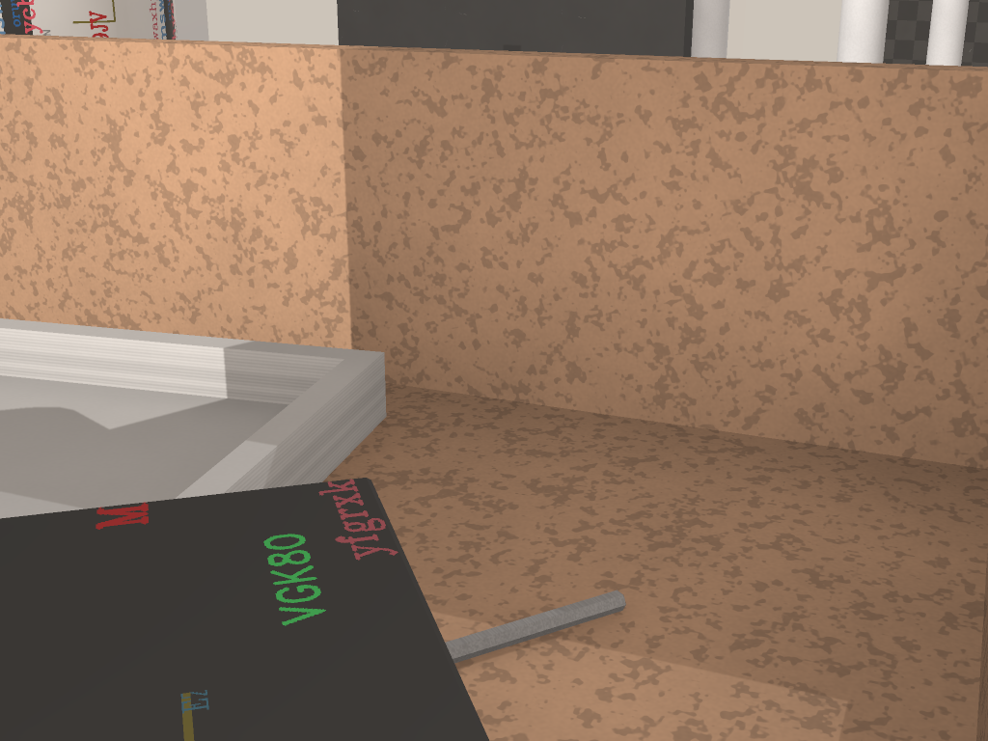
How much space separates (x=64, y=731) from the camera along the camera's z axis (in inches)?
4.12

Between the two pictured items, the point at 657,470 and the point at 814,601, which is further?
the point at 657,470

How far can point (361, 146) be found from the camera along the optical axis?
0.841 ft

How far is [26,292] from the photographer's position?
11.99 inches

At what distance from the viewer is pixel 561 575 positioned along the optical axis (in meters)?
0.189

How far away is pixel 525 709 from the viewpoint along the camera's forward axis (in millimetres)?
155

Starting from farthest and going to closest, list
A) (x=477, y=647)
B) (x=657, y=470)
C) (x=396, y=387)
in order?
(x=396, y=387) > (x=657, y=470) > (x=477, y=647)

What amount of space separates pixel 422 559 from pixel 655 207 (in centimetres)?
8.6

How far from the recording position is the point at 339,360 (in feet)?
0.801

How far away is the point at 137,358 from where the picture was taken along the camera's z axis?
257 mm

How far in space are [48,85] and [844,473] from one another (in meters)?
0.197

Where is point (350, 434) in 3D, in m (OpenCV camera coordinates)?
(-0.027, 0.012, 0.233)

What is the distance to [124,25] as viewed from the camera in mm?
321

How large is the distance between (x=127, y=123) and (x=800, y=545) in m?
0.177

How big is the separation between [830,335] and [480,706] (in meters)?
0.111

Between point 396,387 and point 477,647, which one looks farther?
point 396,387

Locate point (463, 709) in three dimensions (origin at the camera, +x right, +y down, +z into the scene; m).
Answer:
(-0.003, 0.030, 0.108)

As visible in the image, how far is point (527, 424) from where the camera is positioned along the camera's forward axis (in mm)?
249

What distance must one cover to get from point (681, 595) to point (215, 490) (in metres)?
0.072

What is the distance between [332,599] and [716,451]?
125mm

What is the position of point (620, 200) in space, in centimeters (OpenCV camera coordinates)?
(2.5, -3.3, 23.8)

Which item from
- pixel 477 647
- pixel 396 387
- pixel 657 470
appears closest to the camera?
pixel 477 647

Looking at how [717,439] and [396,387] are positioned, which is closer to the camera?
[717,439]
